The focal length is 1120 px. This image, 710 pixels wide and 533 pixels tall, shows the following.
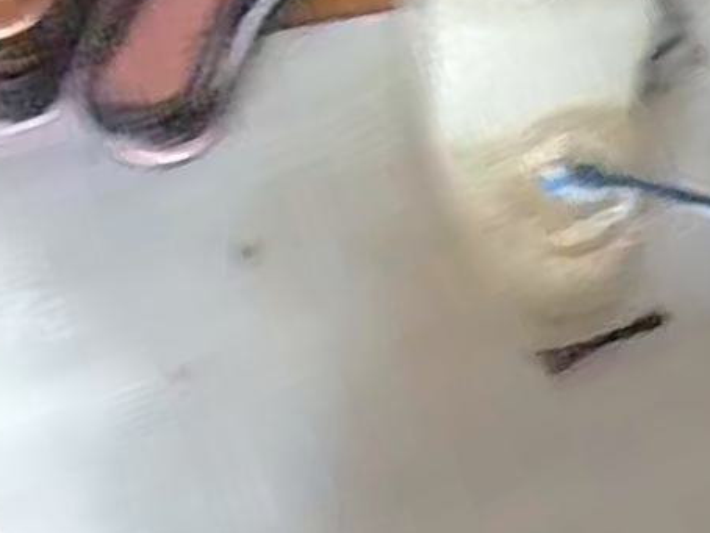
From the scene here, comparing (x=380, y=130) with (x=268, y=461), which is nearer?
(x=268, y=461)

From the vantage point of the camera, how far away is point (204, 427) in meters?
0.517

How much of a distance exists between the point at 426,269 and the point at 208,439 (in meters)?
0.126

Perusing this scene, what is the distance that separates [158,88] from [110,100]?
2.3cm

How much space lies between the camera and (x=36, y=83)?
0.571 meters

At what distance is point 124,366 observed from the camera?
52.6 cm

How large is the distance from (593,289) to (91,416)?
0.761 feet

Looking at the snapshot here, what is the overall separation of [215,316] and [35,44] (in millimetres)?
164

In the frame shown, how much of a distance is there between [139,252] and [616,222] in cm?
22.6

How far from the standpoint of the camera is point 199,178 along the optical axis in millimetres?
558

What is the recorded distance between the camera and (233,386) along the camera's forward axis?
0.524m

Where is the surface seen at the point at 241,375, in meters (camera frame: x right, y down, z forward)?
(-0.052, 0.050, 0.526)

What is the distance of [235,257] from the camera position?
54.5 centimetres

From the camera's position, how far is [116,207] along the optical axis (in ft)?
1.820

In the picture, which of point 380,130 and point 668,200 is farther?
point 380,130

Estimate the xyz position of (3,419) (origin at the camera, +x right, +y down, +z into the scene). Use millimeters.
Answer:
(-152, 67, 510)

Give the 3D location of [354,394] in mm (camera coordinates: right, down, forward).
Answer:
(0, 59, 522)

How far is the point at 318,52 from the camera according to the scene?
23.64 inches

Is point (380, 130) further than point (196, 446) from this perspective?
Yes

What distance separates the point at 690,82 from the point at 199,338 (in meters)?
0.295

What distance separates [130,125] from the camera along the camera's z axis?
54.6 cm
